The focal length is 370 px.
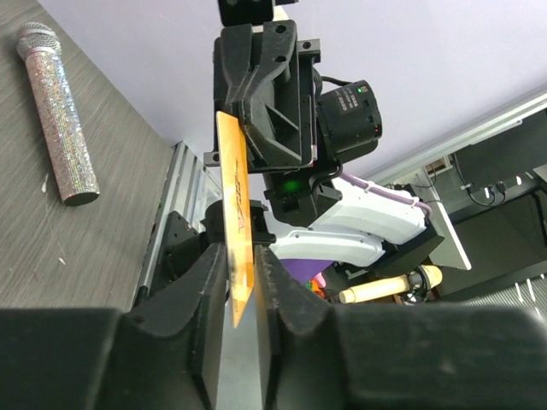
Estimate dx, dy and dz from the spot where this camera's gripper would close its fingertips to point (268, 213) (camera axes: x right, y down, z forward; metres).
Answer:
(0.008, -0.007, 0.319)

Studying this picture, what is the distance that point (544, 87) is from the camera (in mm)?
717

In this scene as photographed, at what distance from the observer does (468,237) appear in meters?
4.51

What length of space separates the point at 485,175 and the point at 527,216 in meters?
4.33

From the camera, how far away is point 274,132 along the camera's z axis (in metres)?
0.23

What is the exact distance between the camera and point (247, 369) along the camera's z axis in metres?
0.56

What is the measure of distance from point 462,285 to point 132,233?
4.45 meters

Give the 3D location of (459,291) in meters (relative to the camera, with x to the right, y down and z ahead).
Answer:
(2.020, 0.948, 4.172)

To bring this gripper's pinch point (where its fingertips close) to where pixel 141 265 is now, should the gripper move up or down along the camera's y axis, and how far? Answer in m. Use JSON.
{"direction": "down", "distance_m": 0.058}

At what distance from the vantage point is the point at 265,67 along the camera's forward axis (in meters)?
0.22

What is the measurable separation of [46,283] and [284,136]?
0.26 m

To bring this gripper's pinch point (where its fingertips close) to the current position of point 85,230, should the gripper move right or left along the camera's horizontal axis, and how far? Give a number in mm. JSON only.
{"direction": "left", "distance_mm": 197}

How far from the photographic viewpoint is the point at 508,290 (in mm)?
4093

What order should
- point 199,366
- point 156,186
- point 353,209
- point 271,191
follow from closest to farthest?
point 199,366 → point 271,191 → point 353,209 → point 156,186

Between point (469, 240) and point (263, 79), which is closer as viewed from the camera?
point (263, 79)

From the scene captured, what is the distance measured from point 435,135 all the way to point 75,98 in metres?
0.66

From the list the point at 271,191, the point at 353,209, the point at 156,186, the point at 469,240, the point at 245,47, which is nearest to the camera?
the point at 245,47

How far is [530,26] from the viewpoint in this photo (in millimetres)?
649

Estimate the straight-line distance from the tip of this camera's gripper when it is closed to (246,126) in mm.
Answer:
63

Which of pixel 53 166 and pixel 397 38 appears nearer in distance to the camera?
pixel 53 166

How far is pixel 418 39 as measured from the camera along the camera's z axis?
2.108 feet

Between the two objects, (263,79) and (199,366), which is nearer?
(199,366)

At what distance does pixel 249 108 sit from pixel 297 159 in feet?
0.22

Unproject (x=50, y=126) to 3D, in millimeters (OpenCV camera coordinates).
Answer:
(-247, -87, 390)

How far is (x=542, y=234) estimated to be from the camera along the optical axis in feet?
14.17

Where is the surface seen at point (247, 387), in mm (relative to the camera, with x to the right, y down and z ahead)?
(-39, 270, 542)

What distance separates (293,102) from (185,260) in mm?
304
